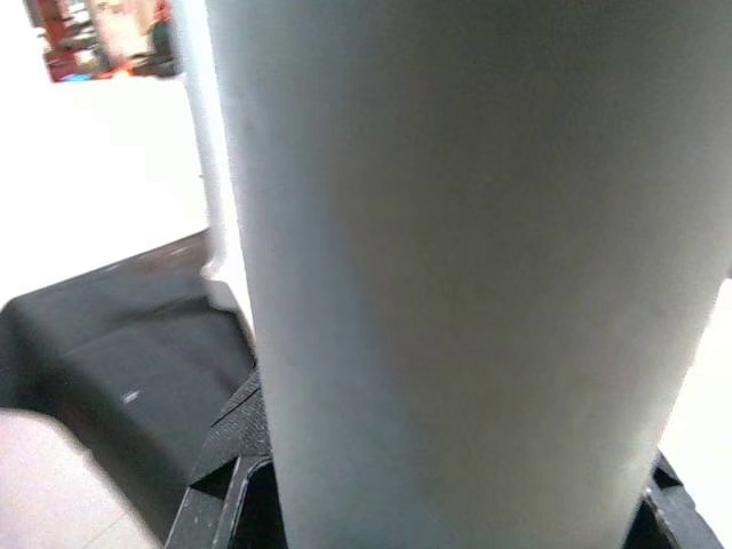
[request] If I'm looking through this camera, how far away is point x=339, y=54?
[A] 2.5 in
[B] 0.9 in
[C] 4.0 in
[D] 1.5 in
[reply] [D]
[request] checking depth order, point x=128, y=279 or point x=285, y=130 nearer the camera?
[A] point x=285, y=130
[B] point x=128, y=279
[reply] [A]
[request] What's the 3D distance point x=243, y=435 to point x=571, y=18?
[A] 2.6 in
[B] 4.6 in
[reply] [A]
[request] need distance point x=285, y=130 to point x=339, y=54
(Unit: inches)
[reply] 0.3 in
[request] Please report the distance between the lens and point x=160, y=269.
[A] 20.5 in
[B] 79.0 in
[C] 10.4 in
[D] 40.2 in
[reply] [A]
[request] I'm checking: point x=571, y=18 further than 0.6 in from the camera?
[A] No
[B] Yes
[reply] [B]
[request] Which is nearer to the camera, would you say: point x=243, y=435 or point x=674, y=317?
[A] point x=243, y=435
[B] point x=674, y=317
[reply] [B]
